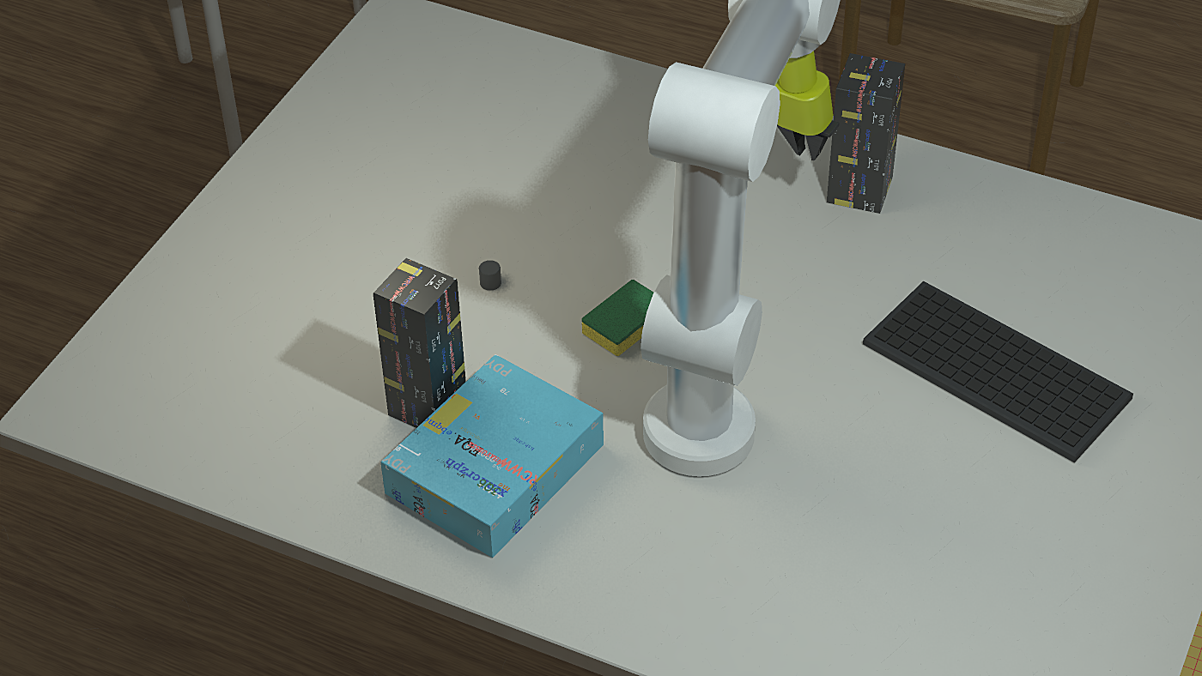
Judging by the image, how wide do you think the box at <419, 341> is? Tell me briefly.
About 0.09 m.
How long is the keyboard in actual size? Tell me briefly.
0.30 m end to end.
